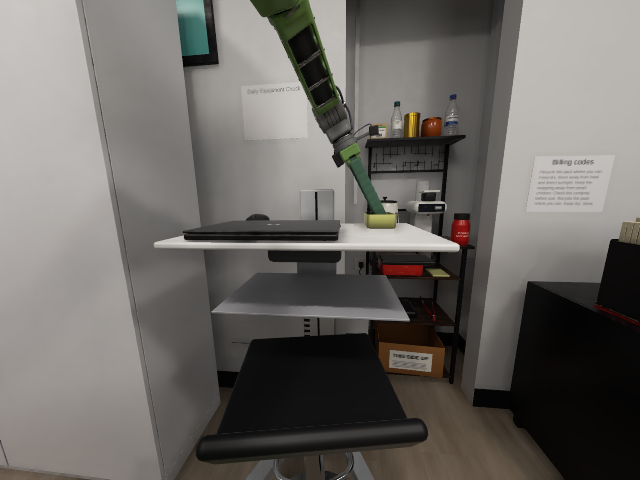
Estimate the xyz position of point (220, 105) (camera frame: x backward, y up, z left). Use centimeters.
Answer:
(-97.9, 58.5, 43.3)

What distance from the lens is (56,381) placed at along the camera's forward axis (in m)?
0.743

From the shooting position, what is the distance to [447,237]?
1331 millimetres

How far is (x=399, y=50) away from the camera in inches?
50.19

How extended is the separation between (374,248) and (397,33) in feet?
4.839

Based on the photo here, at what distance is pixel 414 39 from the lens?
1258 millimetres

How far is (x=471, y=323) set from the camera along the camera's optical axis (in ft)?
3.682

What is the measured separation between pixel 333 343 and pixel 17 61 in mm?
1105

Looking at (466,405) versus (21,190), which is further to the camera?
(466,405)

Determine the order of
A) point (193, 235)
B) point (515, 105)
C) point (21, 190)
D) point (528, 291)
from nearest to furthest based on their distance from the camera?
point (193, 235) → point (21, 190) → point (515, 105) → point (528, 291)

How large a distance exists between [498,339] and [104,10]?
1.798 m

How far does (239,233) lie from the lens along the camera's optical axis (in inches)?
18.63

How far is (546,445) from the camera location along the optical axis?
33.04 inches

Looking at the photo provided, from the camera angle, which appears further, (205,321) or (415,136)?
(415,136)

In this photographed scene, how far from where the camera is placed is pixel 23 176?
2.026 feet

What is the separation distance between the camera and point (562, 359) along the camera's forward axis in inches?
30.68

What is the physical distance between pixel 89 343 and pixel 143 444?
38.7cm

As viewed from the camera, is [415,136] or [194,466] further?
[415,136]

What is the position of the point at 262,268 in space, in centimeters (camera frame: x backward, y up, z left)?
(-109.7, -13.9, 28.0)

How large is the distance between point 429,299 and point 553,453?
0.770 metres

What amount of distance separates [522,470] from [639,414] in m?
0.504

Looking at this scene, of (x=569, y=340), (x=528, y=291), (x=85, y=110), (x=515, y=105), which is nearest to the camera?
(x=85, y=110)

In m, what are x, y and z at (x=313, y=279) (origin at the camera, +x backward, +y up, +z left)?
(-0.741, -0.130, 0.021)
